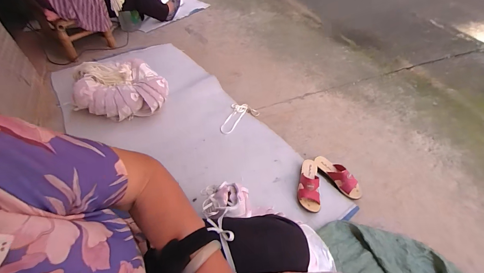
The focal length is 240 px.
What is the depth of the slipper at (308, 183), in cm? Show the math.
Edge pixels: (307, 159), (309, 212)
Actual size across the line of sight ≈ 21.1 cm
Size in pixels = sqrt((309 - 307)^2 + (212 - 159)^2) = 53 px
Distance from the camera = focal length * actual size / size in pixels = 240 * 21.1 / 53 = 95.5 cm
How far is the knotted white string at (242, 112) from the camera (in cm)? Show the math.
Edge pixels: (220, 132), (256, 110)
Actual size across the line of sight ≈ 21.7 cm
Size in pixels = sqrt((256 - 220)^2 + (132 - 110)^2) = 42 px
Distance from the camera = focal length * actual size / size in pixels = 240 * 21.7 / 42 = 124.0 cm
